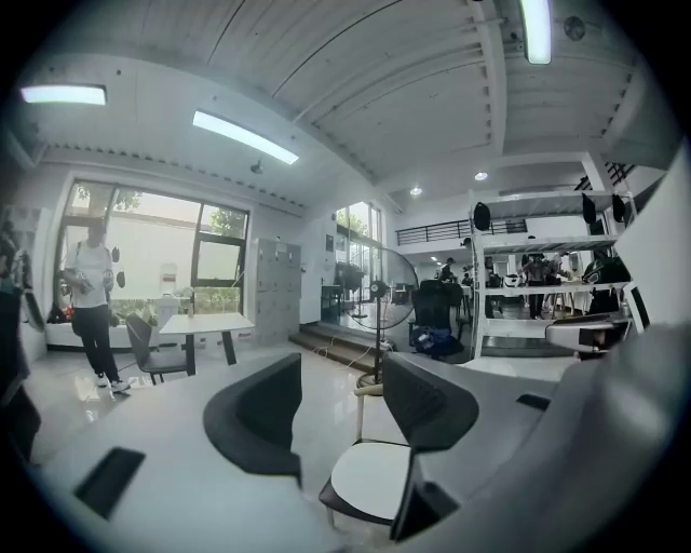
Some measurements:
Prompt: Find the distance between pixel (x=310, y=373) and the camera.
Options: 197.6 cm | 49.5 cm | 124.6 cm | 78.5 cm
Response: 197.6 cm

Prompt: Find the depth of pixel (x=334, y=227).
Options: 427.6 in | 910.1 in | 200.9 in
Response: 200.9 in

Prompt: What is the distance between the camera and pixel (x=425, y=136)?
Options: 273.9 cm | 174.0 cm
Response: 174.0 cm

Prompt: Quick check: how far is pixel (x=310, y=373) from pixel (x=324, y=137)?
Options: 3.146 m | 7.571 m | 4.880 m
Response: 3.146 m

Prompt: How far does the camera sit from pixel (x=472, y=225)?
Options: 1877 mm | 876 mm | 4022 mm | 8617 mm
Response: 1877 mm

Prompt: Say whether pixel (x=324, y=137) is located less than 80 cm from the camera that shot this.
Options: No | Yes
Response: No

